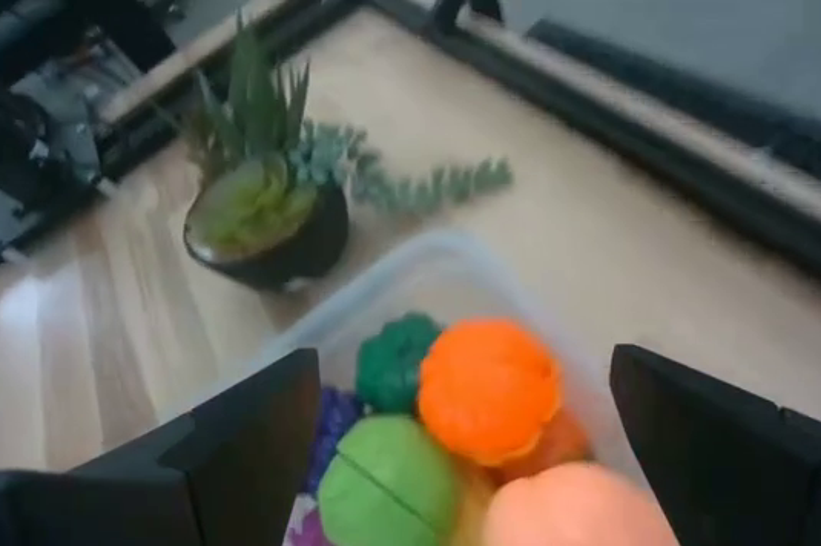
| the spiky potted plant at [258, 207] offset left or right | left 10 cm |
